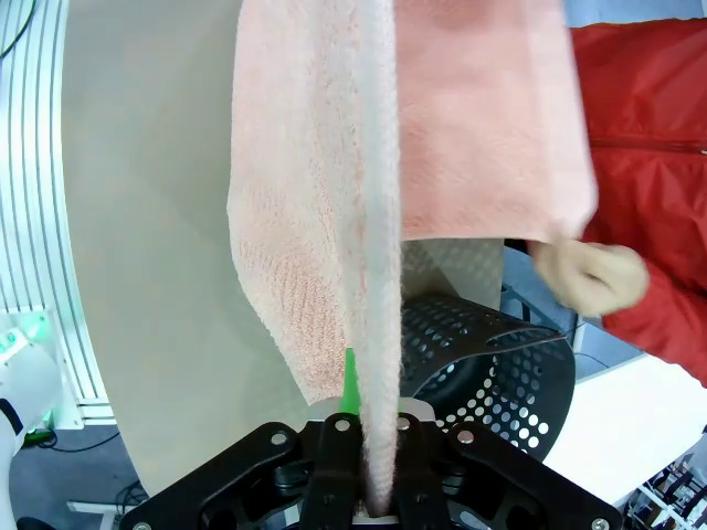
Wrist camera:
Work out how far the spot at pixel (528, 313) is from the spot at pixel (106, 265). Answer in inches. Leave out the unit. 58.8
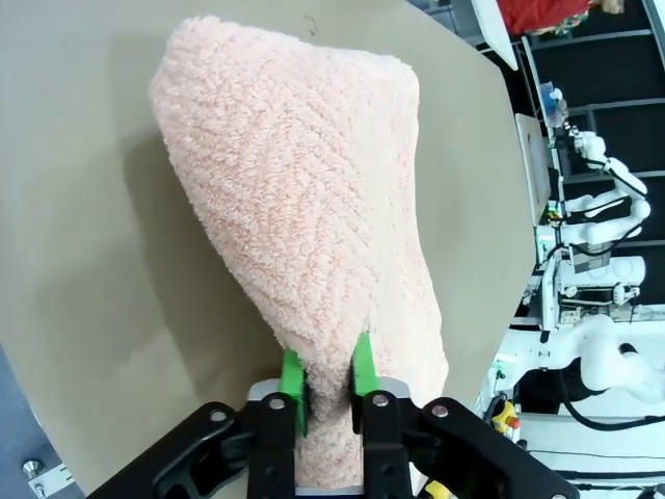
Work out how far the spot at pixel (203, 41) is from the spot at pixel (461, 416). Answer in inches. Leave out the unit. 5.8
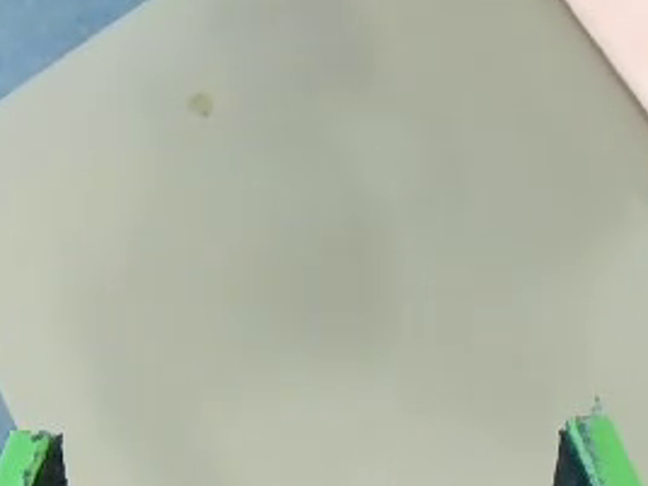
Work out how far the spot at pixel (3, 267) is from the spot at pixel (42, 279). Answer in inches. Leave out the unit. 1.5
